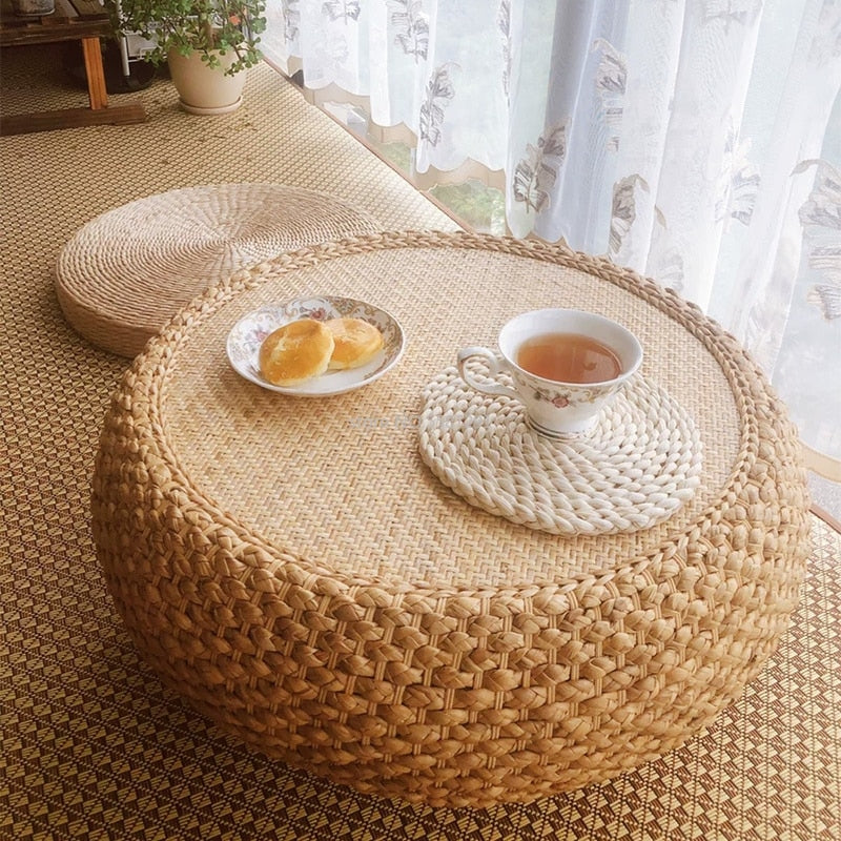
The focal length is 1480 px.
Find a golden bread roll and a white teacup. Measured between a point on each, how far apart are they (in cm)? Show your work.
Golden bread roll: at (295, 352), depth: about 111.1 cm
White teacup: at (570, 362), depth: about 105.6 cm
Gap across the image: about 20.1 cm
Depth gap = 111.1 - 105.6 = 5.5 cm
Total distance = sqrt(gap across the image^2 + depth gap^2) = sqrt(20.1^2 + 5.5^2) = 20.8 cm
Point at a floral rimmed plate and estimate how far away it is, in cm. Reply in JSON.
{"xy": [320, 311], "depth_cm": 118.5}
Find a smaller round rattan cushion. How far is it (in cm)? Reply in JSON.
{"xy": [185, 253], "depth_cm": 164.1}
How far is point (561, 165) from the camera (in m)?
1.646
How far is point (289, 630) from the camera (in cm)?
94.8
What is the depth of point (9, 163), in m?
2.098
